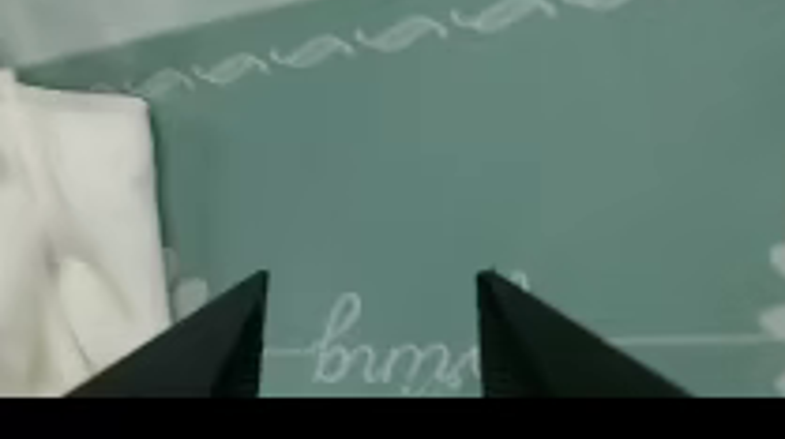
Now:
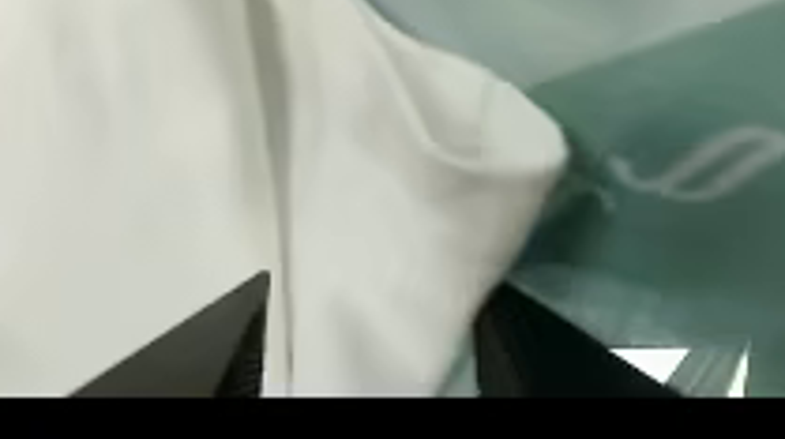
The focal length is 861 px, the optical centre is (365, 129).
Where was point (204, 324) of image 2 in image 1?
on the gripper
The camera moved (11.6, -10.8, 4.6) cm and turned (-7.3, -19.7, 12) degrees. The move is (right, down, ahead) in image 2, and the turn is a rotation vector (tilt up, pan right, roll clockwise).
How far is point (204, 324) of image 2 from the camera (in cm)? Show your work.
Match in image 1: it moves with the camera, so can't triangulate
Estimated depth: about 15.9 cm
